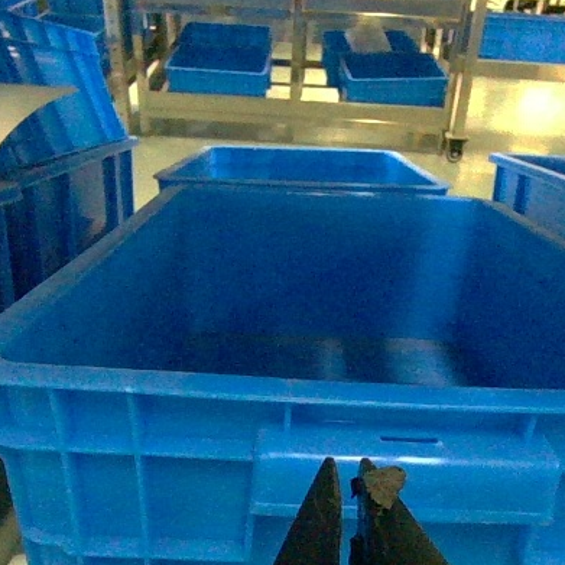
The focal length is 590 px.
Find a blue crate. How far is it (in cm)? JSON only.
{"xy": [221, 166], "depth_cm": 97.7}
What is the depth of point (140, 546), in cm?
21.8
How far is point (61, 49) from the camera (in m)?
0.761
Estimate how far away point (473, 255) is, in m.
0.569
